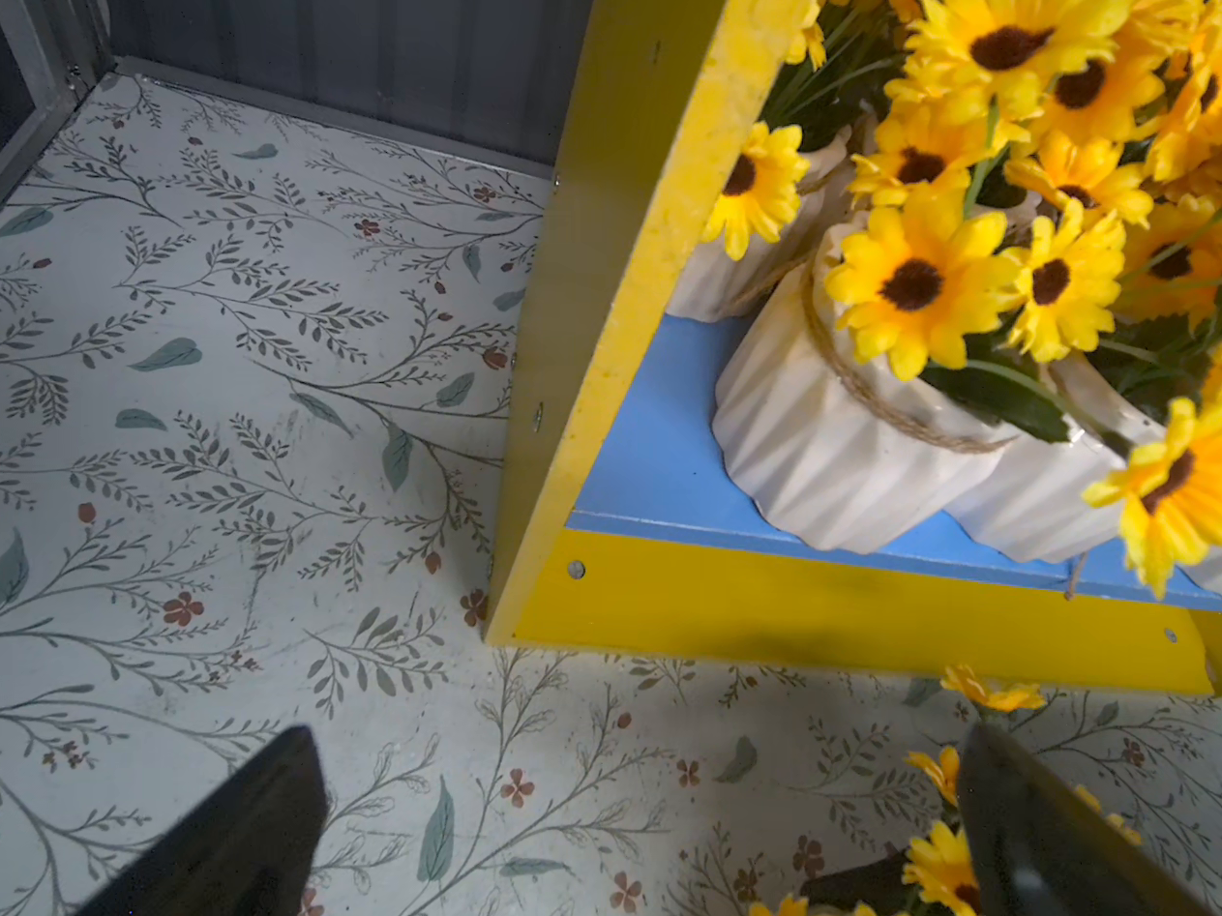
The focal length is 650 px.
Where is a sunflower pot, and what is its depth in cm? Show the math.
Pixel: (841, 479)
Endpoints: (768, 302), (921, 521)
Apparent size = sqrt((921 - 768)^2 + (521 - 302)^2) = 267 px
Real size: about 8.5 cm
Distance from the camera = focal length * real size / apparent size = 650 * 8.5 / 267 = 20.7 cm
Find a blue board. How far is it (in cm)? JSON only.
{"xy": [660, 491], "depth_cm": 23.0}
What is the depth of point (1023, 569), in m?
0.263
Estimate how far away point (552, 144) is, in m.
0.554
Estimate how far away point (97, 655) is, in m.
0.271
